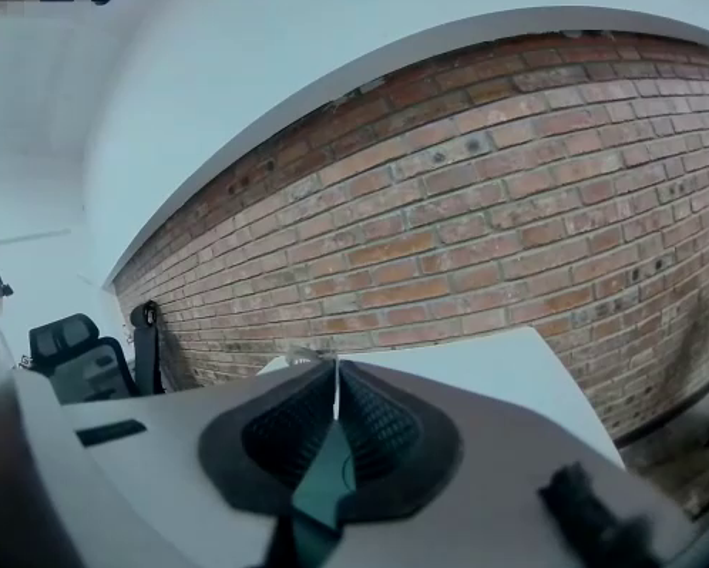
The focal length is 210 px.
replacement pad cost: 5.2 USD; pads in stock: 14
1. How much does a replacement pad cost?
A replacement pad costs 5.2 USD.
2. Please tell me the depth of the bare brick wall at (489, 221) as seen from the camera. Report lengths in m.
0.443 m
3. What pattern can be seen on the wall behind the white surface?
It has rows of reddish-brown bricks separated by pale mortar lines.
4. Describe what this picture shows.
A wide-angle view from a gripper shows a white surface in front of a brick wall, with a black office chair off to the left and a white wall above.
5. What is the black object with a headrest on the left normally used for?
It is an office chair, which is normally used for sitting on.
6. How far into the scene is the spot at pixel (473, 352), counting from the camera (m)?
0.479 m
